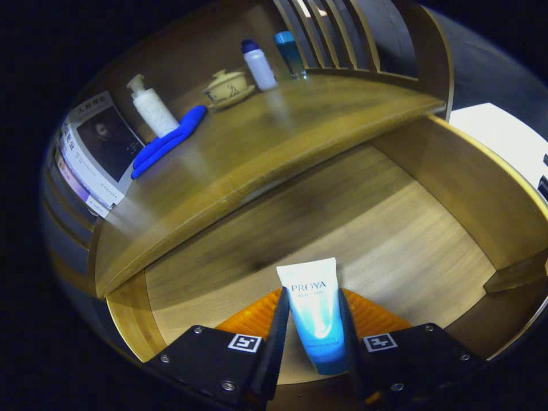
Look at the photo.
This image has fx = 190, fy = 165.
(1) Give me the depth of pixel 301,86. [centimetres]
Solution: Somewhere near 20.7 centimetres.
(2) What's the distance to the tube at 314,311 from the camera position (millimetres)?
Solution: Looks like 108 millimetres.
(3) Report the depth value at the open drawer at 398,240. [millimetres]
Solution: Its depth is about 150 millimetres.
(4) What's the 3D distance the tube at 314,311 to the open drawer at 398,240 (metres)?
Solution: 0.114 metres or so.
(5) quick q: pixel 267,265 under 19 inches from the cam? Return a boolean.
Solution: true
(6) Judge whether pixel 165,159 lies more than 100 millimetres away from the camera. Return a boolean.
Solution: true
